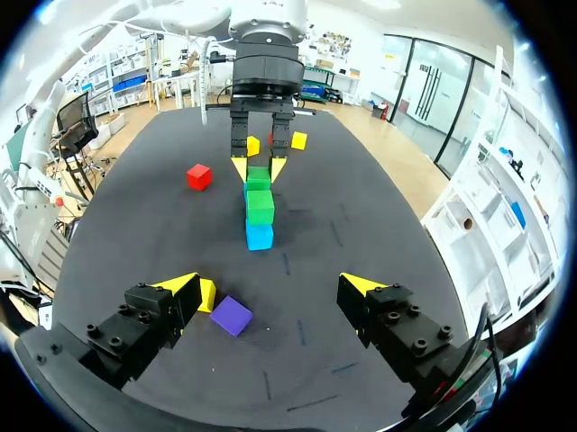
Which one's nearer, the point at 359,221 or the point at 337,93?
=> The point at 359,221.
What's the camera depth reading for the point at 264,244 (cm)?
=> ~23.5 cm.
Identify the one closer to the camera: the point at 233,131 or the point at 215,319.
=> The point at 215,319.
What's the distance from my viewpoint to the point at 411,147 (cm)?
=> ~265.9 cm.
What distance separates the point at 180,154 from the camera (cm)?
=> ~37.2 cm.
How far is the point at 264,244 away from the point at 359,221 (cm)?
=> ~16.5 cm.
